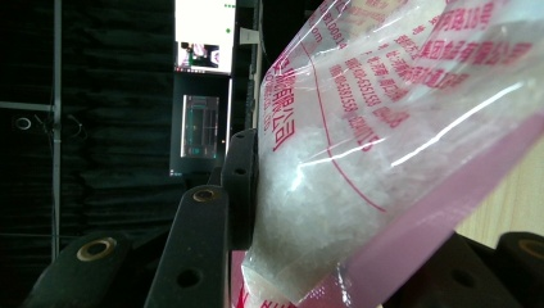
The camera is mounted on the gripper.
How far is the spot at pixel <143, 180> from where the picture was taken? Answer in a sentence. The spot at pixel <143, 180> has a depth from the camera of 2.22 metres.
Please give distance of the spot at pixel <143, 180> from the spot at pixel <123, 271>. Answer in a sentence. The estimated distance from the spot at pixel <123, 271> to the spot at pixel <143, 180> is 2.39 metres.
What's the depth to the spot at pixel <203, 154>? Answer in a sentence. Measured from the camera, the spot at pixel <203, 154> is 1.84 metres away.
